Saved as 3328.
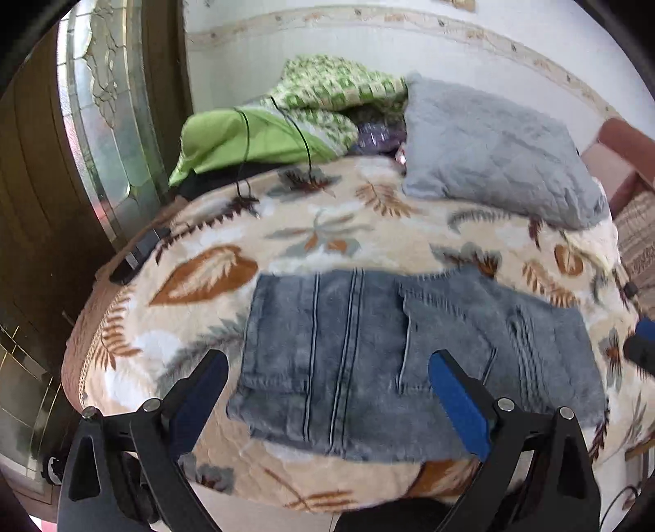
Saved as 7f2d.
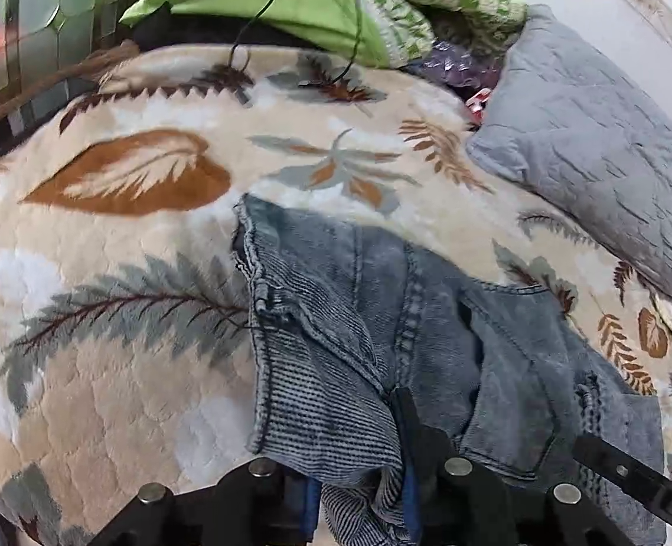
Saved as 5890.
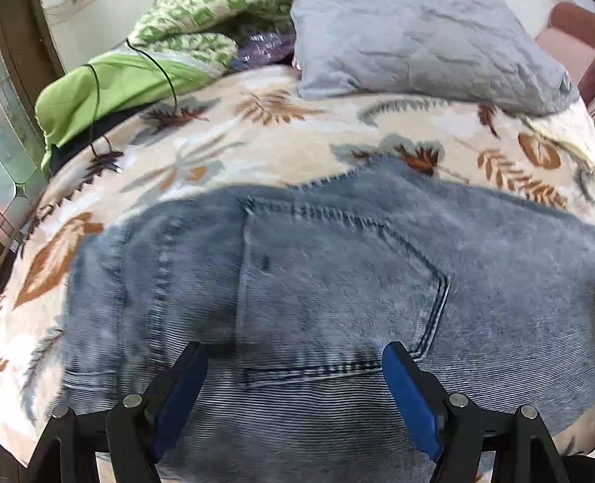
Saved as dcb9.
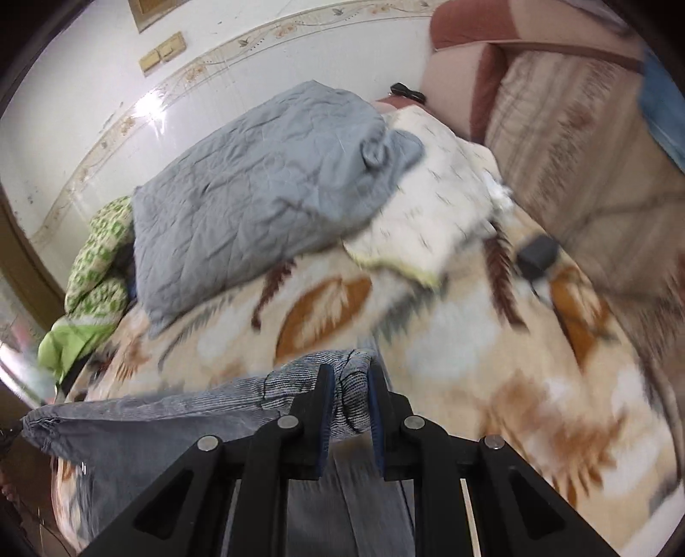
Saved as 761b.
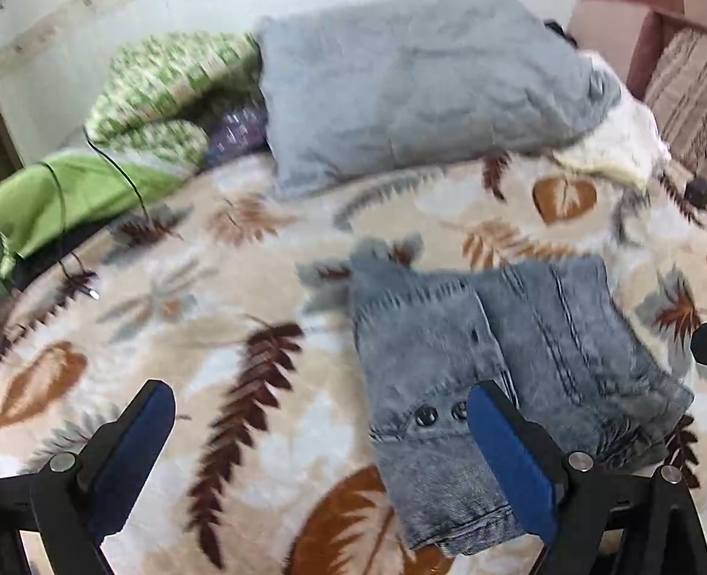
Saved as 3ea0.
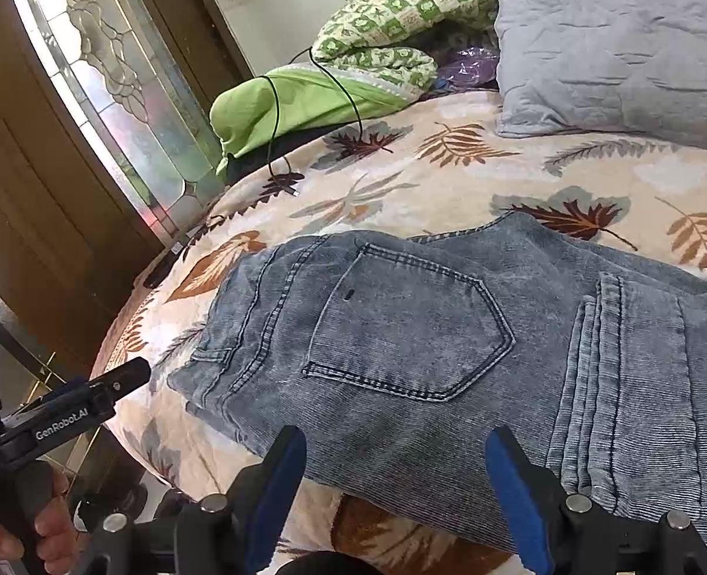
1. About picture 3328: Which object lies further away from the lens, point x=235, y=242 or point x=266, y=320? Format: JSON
{"value": "point x=235, y=242"}
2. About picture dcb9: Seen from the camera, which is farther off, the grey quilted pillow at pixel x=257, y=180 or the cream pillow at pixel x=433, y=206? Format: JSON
{"value": "grey quilted pillow"}
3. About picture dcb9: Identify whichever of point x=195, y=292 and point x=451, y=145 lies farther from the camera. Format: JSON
{"value": "point x=195, y=292"}
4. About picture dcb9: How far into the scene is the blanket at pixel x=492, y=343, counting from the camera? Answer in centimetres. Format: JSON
{"value_cm": 24.6}
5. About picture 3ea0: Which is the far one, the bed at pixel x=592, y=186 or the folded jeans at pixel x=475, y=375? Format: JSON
{"value": "bed"}
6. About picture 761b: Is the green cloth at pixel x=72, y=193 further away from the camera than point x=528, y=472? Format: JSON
{"value": true}
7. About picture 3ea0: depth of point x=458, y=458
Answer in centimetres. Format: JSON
{"value_cm": 17.5}
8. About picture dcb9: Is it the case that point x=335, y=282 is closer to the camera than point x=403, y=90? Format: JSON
{"value": true}
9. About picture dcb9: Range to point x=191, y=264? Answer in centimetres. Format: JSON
{"value_cm": 41.8}
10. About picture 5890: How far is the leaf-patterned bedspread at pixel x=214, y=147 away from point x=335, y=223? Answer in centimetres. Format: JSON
{"value_cm": 22.8}
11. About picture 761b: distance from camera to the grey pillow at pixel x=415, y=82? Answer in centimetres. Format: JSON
{"value_cm": 52.8}
